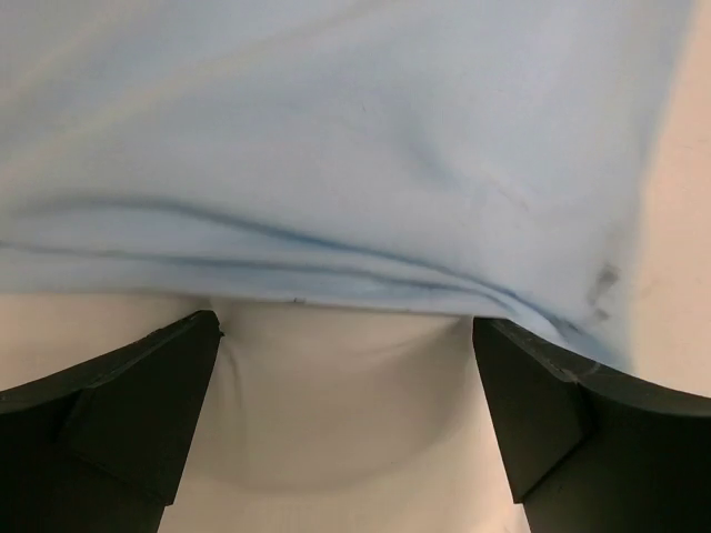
the surface at (6,488) depth value: 6.2cm
the surface at (123,110) observed depth: 13.4cm
the surface at (414,318) depth: 15.3cm
spatial distance the surface at (147,233) to the surface at (368,391): 9.0cm
the surface at (123,110)–the surface at (248,101) distance: 3.9cm
the surface at (368,391) distance to camera: 15.3cm
